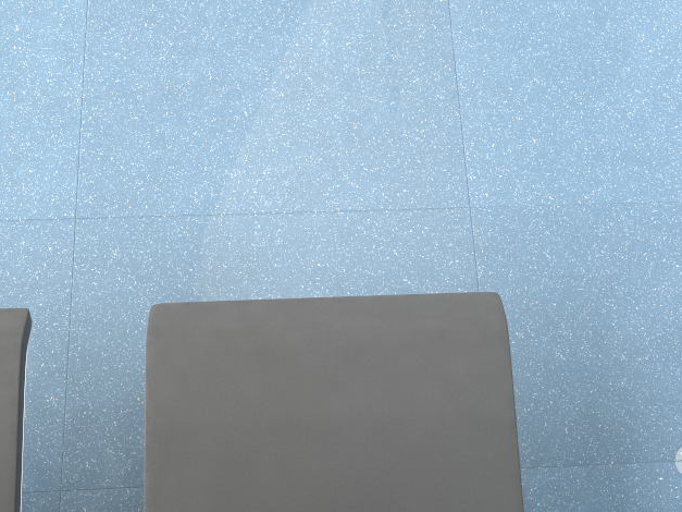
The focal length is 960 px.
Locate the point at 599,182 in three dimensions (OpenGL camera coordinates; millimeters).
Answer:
(504, 143, -1864)

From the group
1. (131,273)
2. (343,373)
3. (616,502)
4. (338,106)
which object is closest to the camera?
(343,373)

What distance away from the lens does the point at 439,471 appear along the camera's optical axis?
1.27m

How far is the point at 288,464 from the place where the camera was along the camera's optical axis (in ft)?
4.14

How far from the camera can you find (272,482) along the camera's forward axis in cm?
126

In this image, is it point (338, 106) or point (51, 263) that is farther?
point (338, 106)

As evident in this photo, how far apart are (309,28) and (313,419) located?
97cm

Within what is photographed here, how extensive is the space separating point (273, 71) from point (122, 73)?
297 millimetres

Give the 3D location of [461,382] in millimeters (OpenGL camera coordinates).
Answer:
(163, -171, -1296)

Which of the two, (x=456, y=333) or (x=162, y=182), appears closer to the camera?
(x=456, y=333)

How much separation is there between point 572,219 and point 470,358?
0.63 metres

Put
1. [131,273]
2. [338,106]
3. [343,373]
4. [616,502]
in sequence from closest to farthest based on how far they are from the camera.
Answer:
[343,373] → [616,502] → [131,273] → [338,106]

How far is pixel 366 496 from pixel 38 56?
115cm

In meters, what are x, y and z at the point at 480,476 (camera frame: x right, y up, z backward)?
(0.18, -0.29, -1.27)

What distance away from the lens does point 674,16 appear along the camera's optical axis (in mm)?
2009

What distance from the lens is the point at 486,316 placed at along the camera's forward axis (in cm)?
133

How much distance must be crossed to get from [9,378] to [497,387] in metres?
0.65

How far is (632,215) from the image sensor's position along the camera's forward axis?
184 cm

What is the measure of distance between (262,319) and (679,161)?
1.00 meters

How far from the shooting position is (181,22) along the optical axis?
1957 mm

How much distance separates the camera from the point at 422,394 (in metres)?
1.29

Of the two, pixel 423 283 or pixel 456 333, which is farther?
pixel 423 283

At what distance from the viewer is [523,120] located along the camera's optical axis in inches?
75.0
